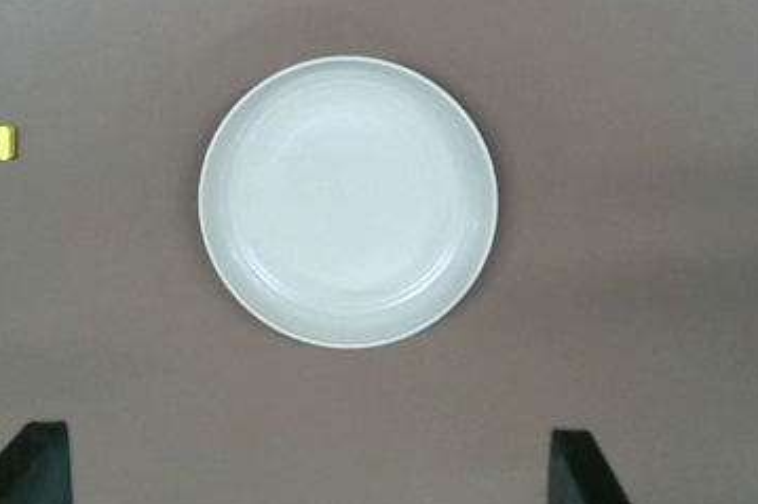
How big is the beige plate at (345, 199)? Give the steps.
Physical size ≈ 19.9 cm
Edge pixels: (206, 243), (490, 162)
Apparent size = √((490 − 206)² + (243 − 162)²) = 295 px
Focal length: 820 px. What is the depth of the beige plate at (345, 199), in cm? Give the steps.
Depth = focal length × physical size ÷ apparent size = 820 × 19.9 ÷ 295 = 55.3 cm
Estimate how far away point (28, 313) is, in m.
0.590
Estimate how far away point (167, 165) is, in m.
0.569
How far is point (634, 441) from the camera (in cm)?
59.2
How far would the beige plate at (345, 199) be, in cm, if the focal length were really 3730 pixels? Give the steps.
Depth = focal length × physical size ÷ apparent size = 3730 × 19.9 ÷ 295 = 251.6 cm
